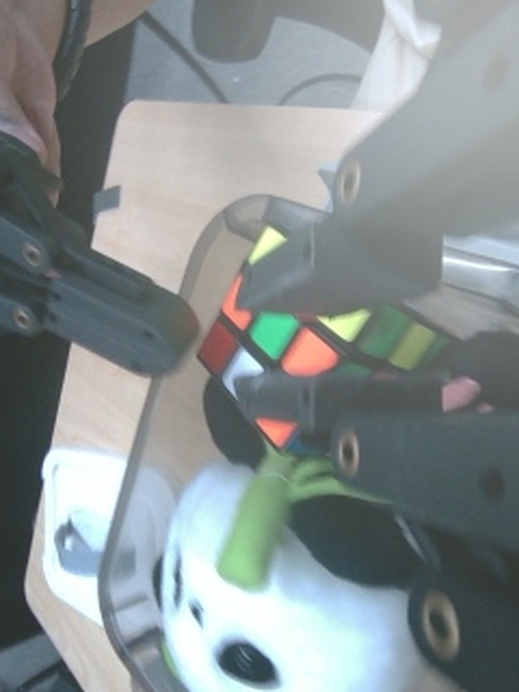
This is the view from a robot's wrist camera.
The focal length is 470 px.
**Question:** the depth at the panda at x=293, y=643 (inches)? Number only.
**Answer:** 6.9

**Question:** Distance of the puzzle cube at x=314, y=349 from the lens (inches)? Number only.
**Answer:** 5.4

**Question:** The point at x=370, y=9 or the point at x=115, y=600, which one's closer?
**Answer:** point at x=115, y=600

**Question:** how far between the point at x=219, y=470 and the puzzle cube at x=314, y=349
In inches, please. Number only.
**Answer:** 4.7

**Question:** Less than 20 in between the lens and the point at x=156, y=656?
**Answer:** yes

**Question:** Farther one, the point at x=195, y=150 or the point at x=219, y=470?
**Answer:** point at x=195, y=150

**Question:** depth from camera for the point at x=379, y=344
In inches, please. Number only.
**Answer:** 5.4

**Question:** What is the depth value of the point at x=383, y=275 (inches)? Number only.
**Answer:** 3.2

